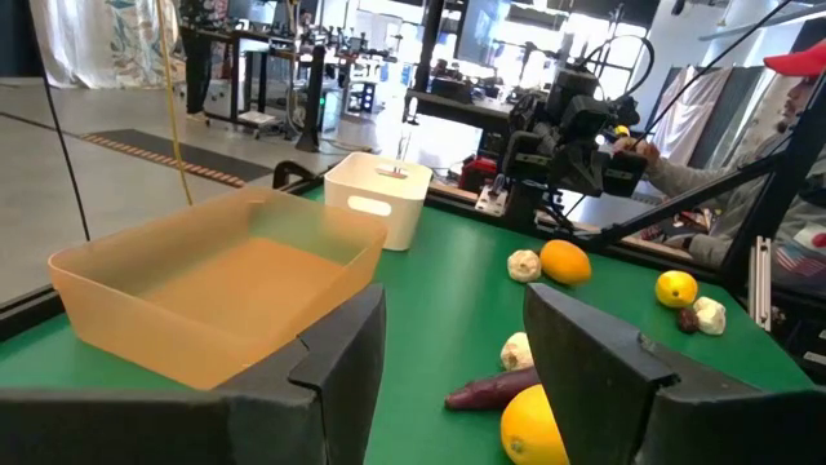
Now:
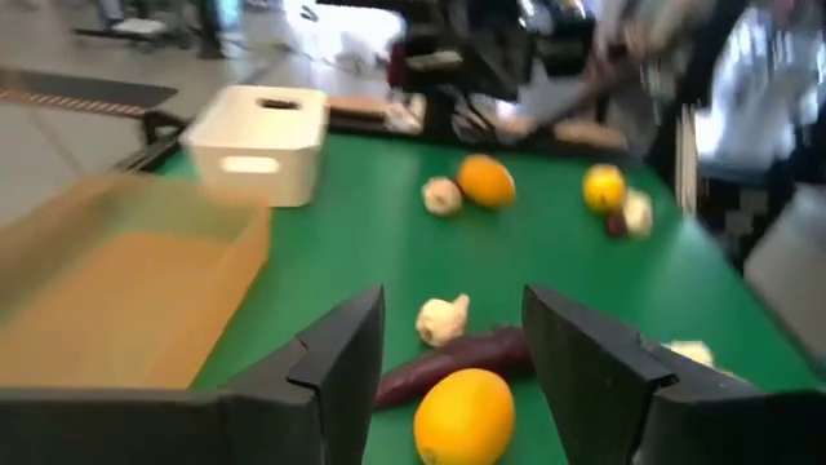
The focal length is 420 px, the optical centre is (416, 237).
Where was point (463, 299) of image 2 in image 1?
hidden
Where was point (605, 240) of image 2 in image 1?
[678, 329]
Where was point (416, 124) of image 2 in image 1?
[500, 210]
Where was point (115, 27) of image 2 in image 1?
[239, 116]
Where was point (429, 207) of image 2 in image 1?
[512, 272]
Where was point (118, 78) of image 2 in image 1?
[228, 153]
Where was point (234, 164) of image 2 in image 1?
[357, 203]
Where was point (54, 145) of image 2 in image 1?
[165, 197]
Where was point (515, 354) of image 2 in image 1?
hidden
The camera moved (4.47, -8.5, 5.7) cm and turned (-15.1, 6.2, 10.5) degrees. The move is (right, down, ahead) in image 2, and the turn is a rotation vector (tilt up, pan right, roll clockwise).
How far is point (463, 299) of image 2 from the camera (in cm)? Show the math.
In image 1: hidden, so can't triangulate
Depth: about 38.0 cm
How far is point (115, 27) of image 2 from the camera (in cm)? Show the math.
In image 1: (239, 116)
Lens distortion: small
Corrected for the turn = (239, 116) rotated by (15.1, -6.2, -10.5) degrees = (124, 19)
Disparity in x = 124 - 115 = 9 px, too small to triangulate
Depth: about 396.0 cm
